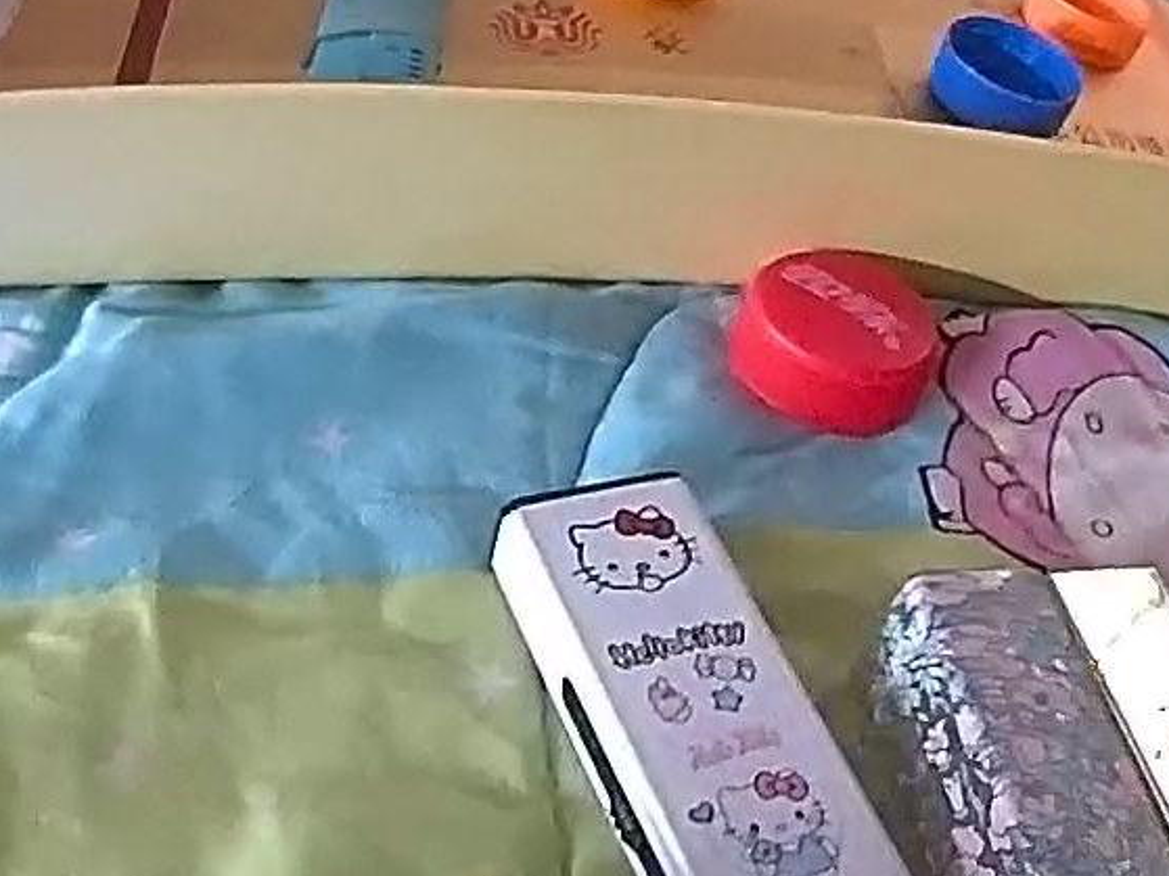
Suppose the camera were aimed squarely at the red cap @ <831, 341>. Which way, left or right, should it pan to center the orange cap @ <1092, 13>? right
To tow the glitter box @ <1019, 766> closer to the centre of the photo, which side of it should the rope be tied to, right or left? left
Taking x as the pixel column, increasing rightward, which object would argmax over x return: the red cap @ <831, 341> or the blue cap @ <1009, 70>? the blue cap
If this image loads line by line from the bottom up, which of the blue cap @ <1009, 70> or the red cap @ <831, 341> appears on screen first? the red cap
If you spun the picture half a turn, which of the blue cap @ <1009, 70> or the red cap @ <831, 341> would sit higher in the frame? the red cap
